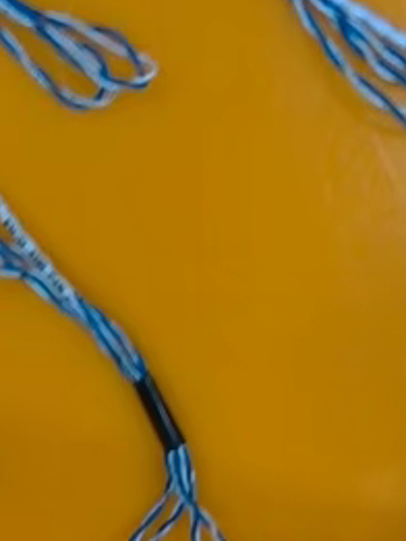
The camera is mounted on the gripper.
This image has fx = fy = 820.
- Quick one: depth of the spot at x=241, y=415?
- 19.1 centimeters.
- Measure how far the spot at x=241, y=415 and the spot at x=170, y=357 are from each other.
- 2.2 centimeters
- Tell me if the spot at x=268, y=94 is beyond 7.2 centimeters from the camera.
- Yes
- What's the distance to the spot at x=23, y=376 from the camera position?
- It's 18.2 centimeters away.
